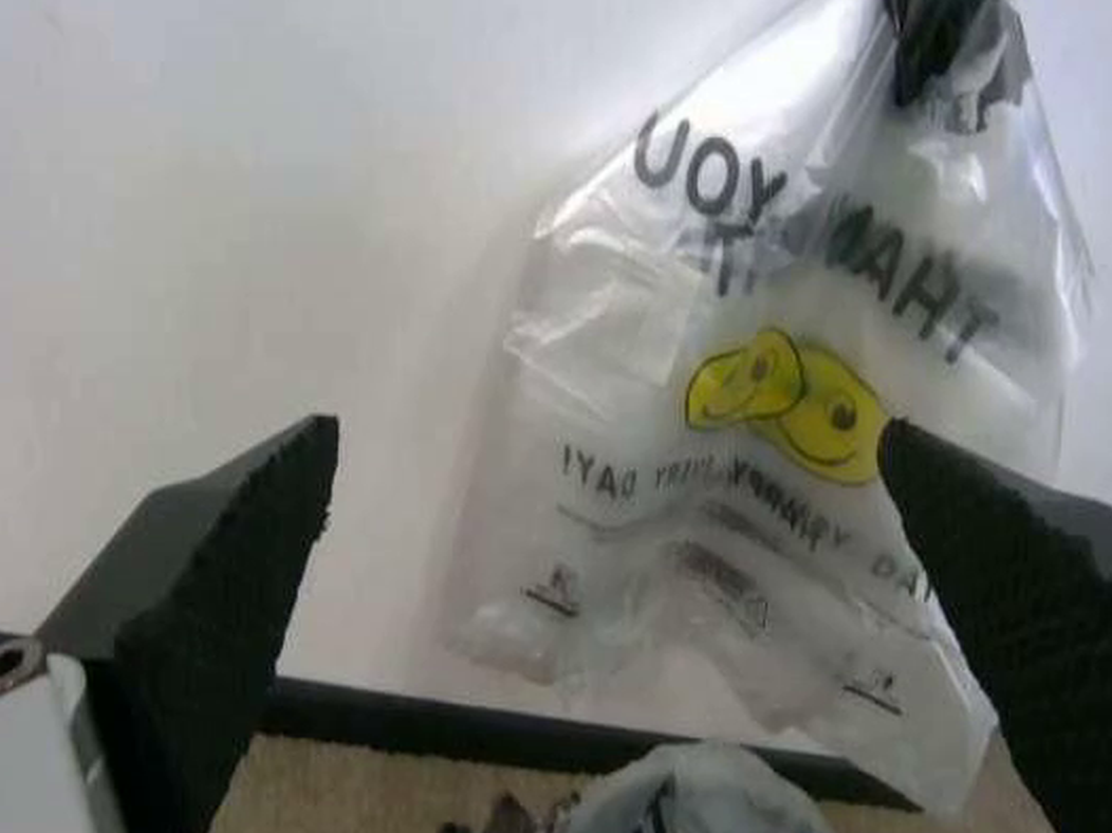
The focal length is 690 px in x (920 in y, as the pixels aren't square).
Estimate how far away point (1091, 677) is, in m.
0.084
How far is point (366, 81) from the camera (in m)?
0.355
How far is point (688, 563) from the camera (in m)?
0.521
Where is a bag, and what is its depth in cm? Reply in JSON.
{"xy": [834, 244], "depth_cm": 40.5}
